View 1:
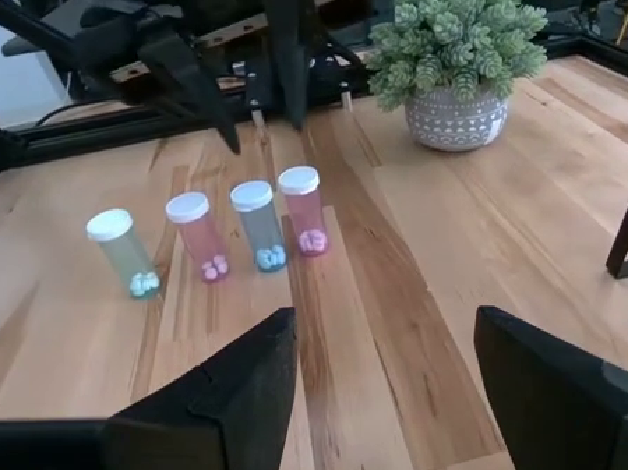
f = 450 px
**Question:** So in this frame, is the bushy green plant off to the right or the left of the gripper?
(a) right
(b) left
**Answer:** (a) right

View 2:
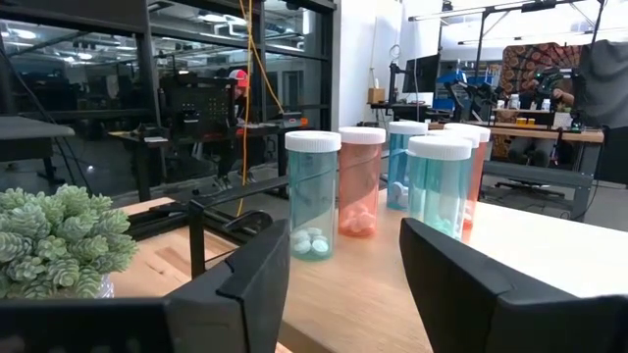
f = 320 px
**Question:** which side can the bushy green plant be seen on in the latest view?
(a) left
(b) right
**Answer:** (a) left

